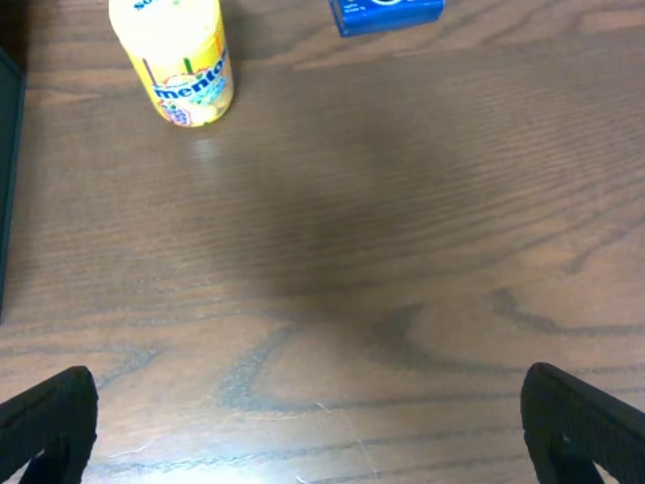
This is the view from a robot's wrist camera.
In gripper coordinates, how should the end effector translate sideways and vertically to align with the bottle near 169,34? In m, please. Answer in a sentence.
Shift 0.068m to the left and 0.075m up.
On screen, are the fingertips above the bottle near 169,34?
No.
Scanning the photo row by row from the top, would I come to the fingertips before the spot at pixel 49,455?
Yes.
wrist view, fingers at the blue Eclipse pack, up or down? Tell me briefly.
Up in the wrist-cam view.
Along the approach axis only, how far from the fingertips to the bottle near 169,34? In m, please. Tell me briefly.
0.169m forward.
